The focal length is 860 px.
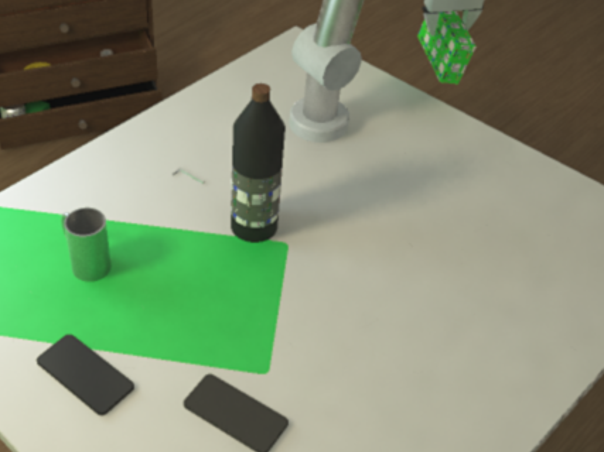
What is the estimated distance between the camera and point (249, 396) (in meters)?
1.320

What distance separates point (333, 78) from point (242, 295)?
48.0 centimetres

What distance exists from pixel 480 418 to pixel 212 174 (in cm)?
68.8

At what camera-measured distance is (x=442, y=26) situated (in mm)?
1880

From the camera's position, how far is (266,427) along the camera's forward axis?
1.283 m

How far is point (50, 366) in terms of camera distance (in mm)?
1324

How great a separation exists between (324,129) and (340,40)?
19.4 centimetres

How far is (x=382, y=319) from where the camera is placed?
1460 mm

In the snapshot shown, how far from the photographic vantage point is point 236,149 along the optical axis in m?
1.430

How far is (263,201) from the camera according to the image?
1.494m

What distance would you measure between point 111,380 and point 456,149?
0.871 meters

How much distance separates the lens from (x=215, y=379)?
4.383 ft

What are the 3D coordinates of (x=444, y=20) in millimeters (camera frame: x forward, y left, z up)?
(1871, -300, 436)

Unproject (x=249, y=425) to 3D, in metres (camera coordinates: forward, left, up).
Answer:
(1.282, 0.078, -0.299)

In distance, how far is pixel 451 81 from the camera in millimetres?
1875

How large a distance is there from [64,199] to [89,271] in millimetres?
224

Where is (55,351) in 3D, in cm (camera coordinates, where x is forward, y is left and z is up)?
(134.6, 39.5, -20.2)
